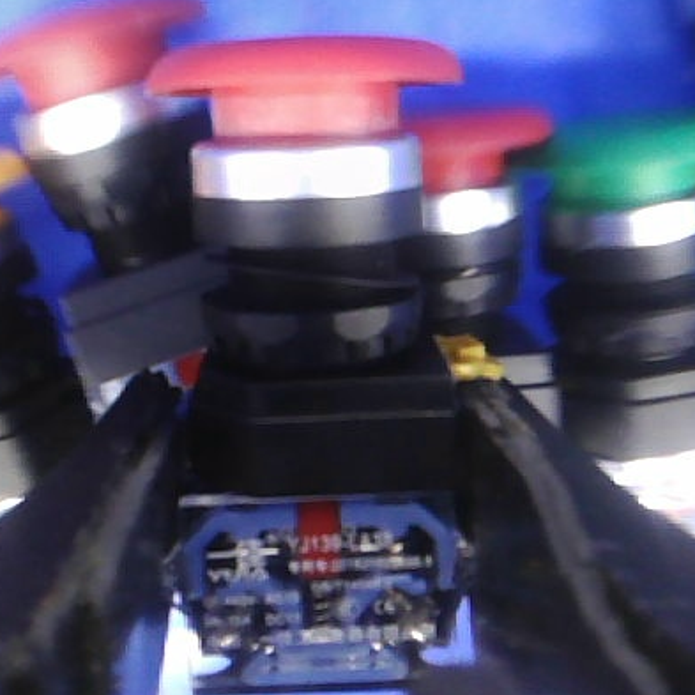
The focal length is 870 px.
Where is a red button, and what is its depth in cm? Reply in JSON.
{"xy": [103, 46], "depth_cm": 12.8}
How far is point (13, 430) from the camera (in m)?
0.137
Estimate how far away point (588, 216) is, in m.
0.142
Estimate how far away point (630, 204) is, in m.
0.141
